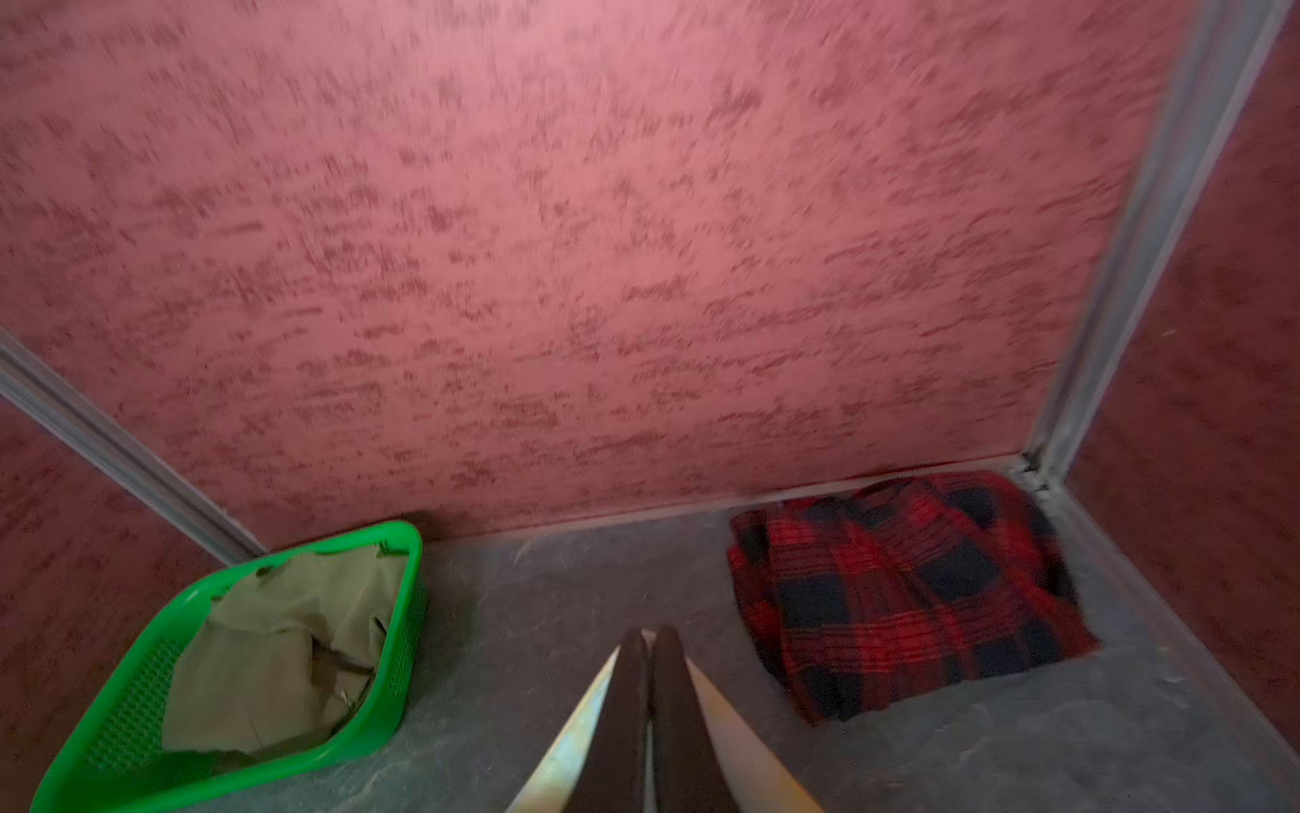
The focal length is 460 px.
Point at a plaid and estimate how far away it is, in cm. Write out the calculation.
Pixel: (904, 588)
Edge pixels: (748, 629), (1058, 543)
Span in pixels = sqrt((1058 - 748)^2 + (629 - 543)^2) = 322 px
True span ≈ 33.9 cm
Distance from the camera = focal length * true span / span in pixels = 460 * 33.9 / 322 = 48.4 cm
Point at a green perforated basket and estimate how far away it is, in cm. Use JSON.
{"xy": [110, 772], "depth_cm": 50.8}
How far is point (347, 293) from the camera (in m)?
0.477
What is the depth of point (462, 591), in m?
0.644
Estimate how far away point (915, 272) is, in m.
0.469
